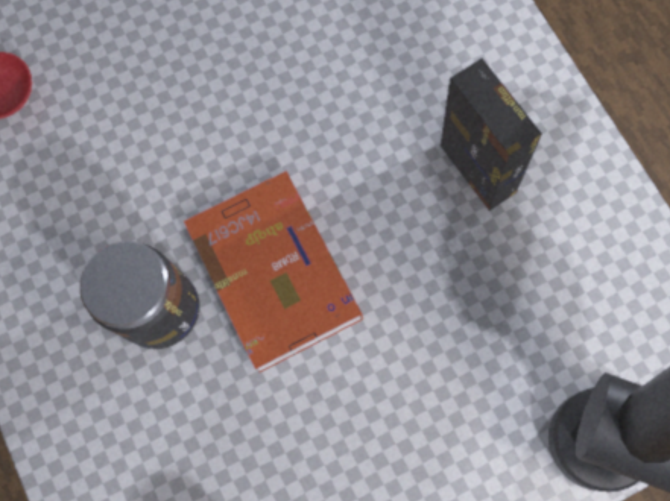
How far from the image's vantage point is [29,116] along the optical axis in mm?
936

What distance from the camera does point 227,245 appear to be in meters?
0.849

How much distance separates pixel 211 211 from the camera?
33.87 inches

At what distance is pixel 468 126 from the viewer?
0.768m

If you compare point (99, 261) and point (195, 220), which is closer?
point (99, 261)

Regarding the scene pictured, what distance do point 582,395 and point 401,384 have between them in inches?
7.07

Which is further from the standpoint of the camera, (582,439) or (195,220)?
(195,220)

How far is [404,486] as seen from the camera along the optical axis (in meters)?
0.797

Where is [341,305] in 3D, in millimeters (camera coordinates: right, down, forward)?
(6, 57, 823)

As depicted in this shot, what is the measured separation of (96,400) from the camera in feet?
2.765

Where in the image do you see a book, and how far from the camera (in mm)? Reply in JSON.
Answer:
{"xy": [272, 272], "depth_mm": 838}

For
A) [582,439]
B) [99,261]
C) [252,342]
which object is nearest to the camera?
[582,439]

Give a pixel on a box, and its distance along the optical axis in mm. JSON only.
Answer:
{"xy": [486, 134], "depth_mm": 735}

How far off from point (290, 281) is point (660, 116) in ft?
3.469

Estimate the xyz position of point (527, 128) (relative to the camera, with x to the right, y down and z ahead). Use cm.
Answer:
(17.3, -11.0, 71.9)

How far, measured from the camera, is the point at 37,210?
904 mm

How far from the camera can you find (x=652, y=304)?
2.716 feet

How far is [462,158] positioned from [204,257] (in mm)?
289

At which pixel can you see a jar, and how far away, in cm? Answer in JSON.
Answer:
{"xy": [139, 295], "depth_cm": 74.2}

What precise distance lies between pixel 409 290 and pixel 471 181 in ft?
0.444
